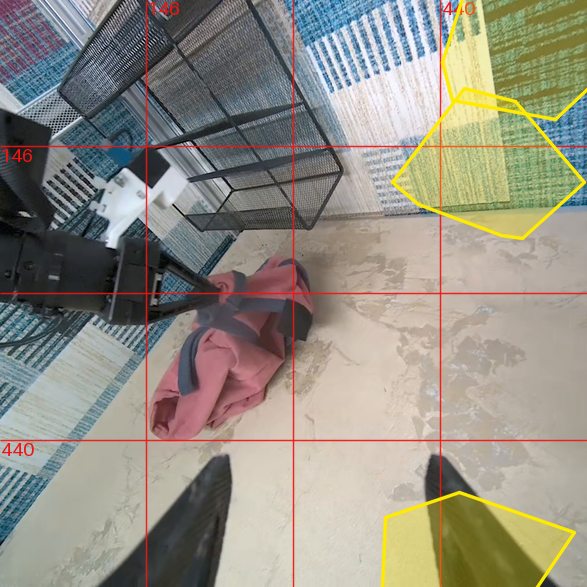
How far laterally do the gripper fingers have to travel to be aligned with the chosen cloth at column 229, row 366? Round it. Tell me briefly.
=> From here, 11 cm left.
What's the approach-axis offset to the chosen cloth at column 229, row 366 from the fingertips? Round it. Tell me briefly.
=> About 25 cm along the axis.
